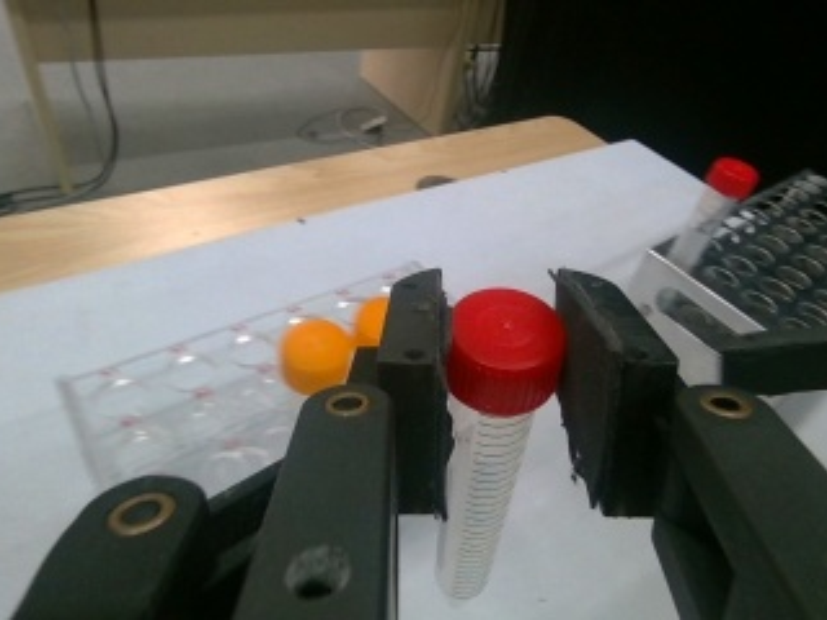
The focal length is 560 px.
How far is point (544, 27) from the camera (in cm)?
139.3
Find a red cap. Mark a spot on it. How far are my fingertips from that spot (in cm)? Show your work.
Where the fingertips would meet: at (491, 319), depth: about 11.2 cm
Red cap: at (505, 362), depth: about 9.3 cm
Forward = object depth - fingertip depth = 9.3 - 11.2 = -1.9 cm
Right of the fingertips: about 0.1 cm
Down from the fingertips: about 0.7 cm
Total distance = sqrt(forward^2 + right^2 + down^2) = sqrt((-1.9)^2 + 0.1^2 + 0.7^2) = 2.0 cm
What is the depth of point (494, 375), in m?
0.093
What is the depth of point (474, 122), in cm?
196.4
